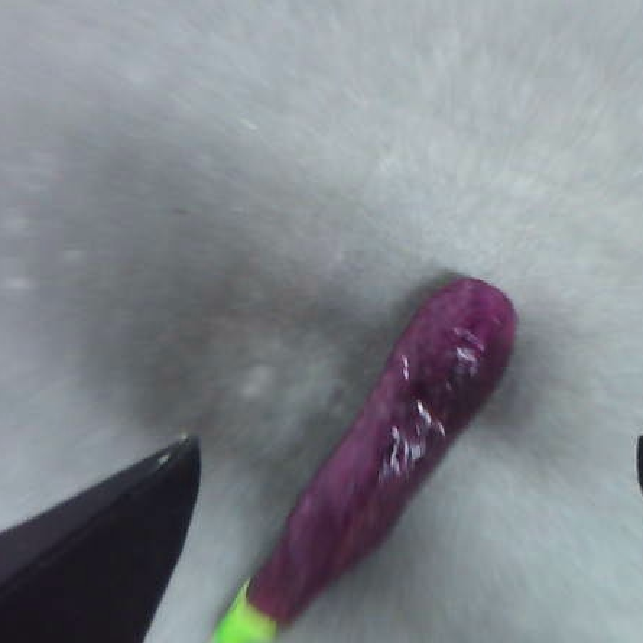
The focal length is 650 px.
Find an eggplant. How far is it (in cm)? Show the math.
Pixel: (403, 442)
Opposite edges: (272, 637), (495, 288)
Apparent size = √((495 − 272)² + (637 − 288)²) = 414 px
True size ≈ 16.2 cm
Distance = focal length × true size / apparent size = 650 × 16.2 / 414 = 25.4 cm
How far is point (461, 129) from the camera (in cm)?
29.6
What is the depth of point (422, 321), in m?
0.251
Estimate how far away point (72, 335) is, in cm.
32.4
